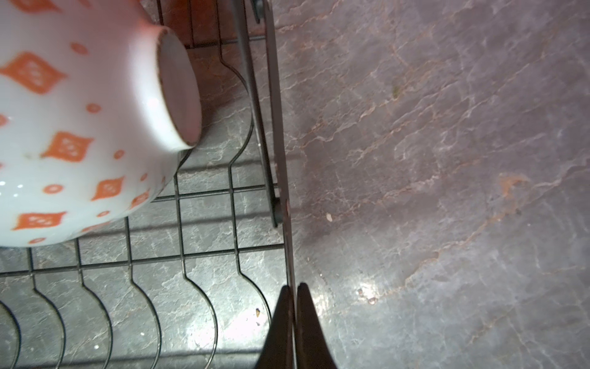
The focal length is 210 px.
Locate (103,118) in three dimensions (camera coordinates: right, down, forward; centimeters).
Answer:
(-6.1, -1.8, 6.8)

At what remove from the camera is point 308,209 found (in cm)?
15.4

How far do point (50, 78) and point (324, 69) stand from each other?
0.14 metres

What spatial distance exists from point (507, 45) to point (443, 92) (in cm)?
5.4

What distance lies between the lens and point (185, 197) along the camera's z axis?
0.520ft

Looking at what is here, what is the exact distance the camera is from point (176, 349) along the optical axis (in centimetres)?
15.8

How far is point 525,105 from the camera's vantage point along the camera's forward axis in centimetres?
14.7

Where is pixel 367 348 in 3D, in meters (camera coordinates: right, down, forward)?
(0.056, 0.115, 0.151)

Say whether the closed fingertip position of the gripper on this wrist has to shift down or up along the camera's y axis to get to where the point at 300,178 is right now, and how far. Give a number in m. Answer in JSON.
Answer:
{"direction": "up", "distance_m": 0.051}

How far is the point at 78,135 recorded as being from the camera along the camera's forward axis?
2.44 inches

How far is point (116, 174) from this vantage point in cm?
7.4

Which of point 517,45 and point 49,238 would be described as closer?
point 49,238

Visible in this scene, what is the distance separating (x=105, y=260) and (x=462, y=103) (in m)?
0.29

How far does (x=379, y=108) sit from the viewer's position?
0.15 m

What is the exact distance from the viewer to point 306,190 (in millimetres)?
154

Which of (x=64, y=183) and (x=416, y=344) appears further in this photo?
(x=416, y=344)

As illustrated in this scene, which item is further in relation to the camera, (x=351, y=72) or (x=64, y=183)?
(x=351, y=72)

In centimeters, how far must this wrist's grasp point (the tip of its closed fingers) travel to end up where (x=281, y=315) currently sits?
2.1

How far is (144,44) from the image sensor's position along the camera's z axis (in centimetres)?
7.9

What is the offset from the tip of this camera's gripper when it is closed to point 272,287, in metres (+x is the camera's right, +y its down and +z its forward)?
(-0.013, 0.025, 0.060)

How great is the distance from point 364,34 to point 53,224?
19.6 cm

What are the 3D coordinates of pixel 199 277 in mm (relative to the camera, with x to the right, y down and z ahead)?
(-69, 70, 157)

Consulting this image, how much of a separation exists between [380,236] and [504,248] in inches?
3.41

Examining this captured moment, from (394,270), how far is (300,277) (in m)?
0.07

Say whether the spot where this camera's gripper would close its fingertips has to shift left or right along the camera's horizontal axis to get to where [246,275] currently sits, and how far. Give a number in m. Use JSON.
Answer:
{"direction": "left", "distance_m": 0.033}
